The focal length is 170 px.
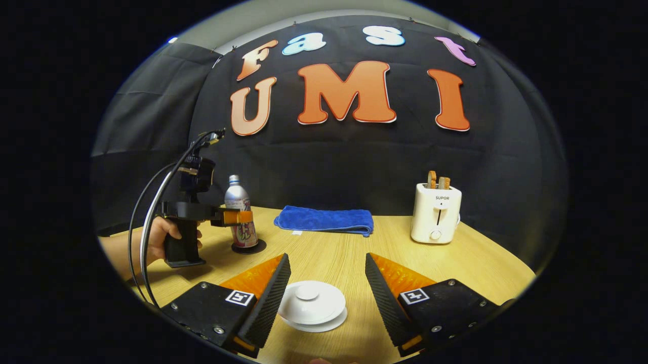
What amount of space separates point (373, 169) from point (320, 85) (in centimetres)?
42.1

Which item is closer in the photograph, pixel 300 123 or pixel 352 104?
pixel 352 104

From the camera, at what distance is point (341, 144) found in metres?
0.555

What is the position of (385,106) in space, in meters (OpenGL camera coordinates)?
(0.207, 0.314, -0.469)

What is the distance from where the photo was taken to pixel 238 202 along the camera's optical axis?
11.80 inches

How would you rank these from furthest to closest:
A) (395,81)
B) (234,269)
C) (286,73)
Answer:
1. (286,73)
2. (395,81)
3. (234,269)

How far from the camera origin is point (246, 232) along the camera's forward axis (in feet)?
1.074

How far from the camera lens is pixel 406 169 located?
515 millimetres

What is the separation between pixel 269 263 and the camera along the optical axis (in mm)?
125

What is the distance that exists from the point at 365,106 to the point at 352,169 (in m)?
0.264

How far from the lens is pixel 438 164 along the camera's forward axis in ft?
1.541

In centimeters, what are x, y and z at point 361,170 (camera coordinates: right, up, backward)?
(13.0, 6.4, -56.2)

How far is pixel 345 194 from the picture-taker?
1.981ft

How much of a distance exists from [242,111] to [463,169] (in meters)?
0.978

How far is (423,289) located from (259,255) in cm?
35.6

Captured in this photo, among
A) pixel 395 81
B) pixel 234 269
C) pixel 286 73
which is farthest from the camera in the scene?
pixel 286 73

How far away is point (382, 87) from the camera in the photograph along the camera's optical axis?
0.446 m

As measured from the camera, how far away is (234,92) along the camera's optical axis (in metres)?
0.594

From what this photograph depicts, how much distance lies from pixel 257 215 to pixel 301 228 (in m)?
0.240

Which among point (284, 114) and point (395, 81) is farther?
point (284, 114)

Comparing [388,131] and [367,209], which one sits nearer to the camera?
[388,131]

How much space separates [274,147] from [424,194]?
56.9 centimetres

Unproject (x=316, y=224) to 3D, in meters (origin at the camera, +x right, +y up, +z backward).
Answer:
(-0.028, -0.136, -0.500)
